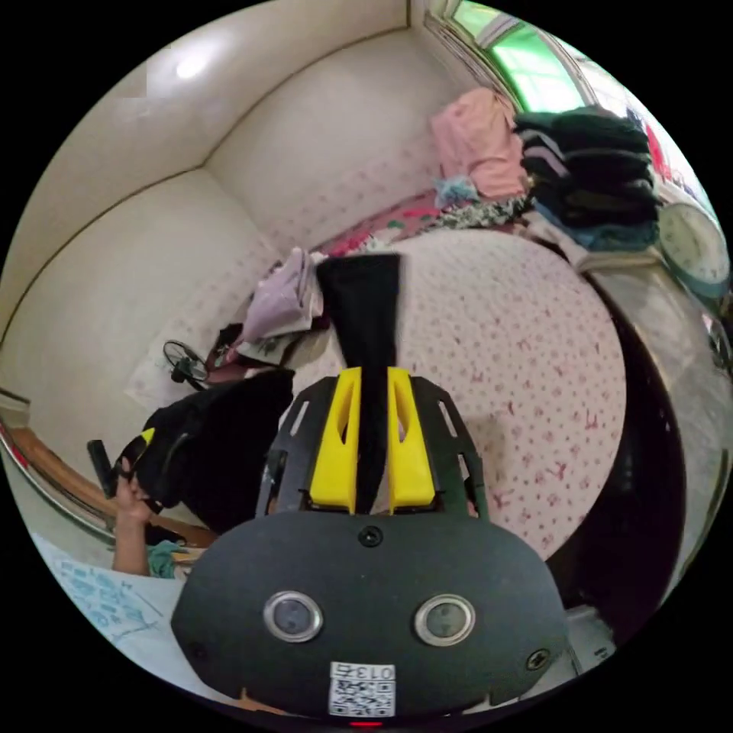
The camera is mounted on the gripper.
**What distance separates pixel (510, 473) from the camera (centimetres)? Leave out the unit.**
27.8

**how far past pixel (533, 511) is pixel (327, 215), depth-wise
Answer in centimetres. Leave out the unit.**
222.0

**Which one is farther, camera-wise: pixel (251, 219) or pixel (463, 245)?**
pixel (251, 219)

**Estimate how far from the lens pixel (247, 353) is. Answer in centimetres. Leave out the unit.**
85.2

